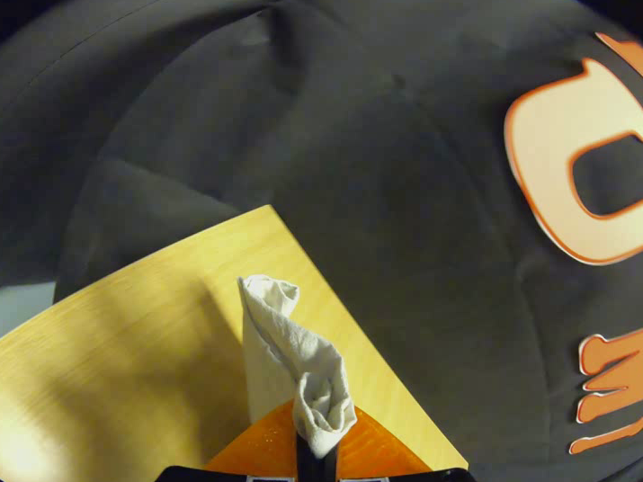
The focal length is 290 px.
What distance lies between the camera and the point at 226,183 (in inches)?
18.90

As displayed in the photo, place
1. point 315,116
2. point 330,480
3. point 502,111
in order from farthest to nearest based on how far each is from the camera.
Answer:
point 315,116 → point 502,111 → point 330,480

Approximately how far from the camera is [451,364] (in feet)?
1.445

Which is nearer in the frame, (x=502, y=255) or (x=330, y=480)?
(x=330, y=480)

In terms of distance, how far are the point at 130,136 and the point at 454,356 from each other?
66.6 centimetres

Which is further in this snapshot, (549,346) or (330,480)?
(549,346)

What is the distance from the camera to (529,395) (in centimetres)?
39.6

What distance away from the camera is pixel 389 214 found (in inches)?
17.13

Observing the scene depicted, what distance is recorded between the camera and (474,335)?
41.9 centimetres

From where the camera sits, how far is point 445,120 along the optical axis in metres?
0.366

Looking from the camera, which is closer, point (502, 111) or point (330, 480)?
point (330, 480)

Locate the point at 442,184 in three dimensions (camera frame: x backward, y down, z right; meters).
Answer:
(-0.399, -0.100, 0.179)

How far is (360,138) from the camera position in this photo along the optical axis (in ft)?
1.353

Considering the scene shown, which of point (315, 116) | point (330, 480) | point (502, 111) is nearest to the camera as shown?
point (330, 480)

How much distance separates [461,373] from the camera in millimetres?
437

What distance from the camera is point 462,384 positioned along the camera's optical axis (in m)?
0.441

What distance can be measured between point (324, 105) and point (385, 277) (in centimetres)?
32.8

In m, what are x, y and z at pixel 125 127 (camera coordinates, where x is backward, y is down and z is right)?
(-0.300, -0.190, -0.265)

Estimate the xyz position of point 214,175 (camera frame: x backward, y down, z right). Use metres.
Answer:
(-0.466, -0.133, -0.184)

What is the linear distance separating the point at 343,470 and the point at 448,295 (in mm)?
415

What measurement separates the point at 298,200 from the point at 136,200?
10.98 inches

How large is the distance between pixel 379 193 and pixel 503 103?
263 mm

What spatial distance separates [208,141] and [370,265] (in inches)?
13.87
